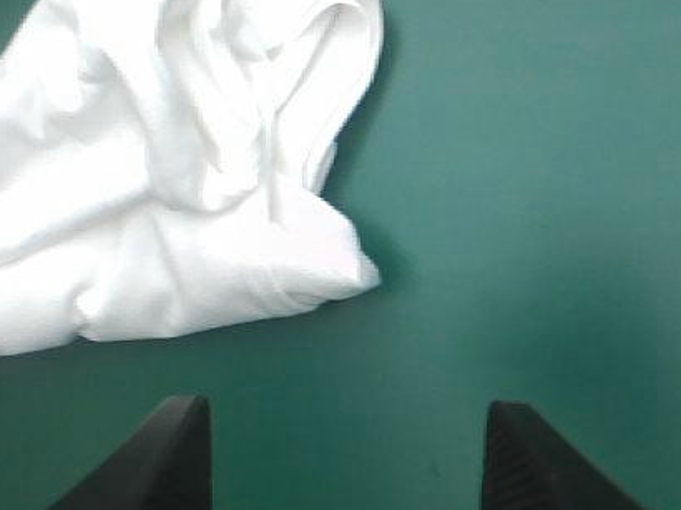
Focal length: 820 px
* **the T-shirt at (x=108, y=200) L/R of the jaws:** left
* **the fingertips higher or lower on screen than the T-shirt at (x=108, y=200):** lower
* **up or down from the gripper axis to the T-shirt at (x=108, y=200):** down
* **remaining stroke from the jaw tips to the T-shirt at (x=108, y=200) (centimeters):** 19
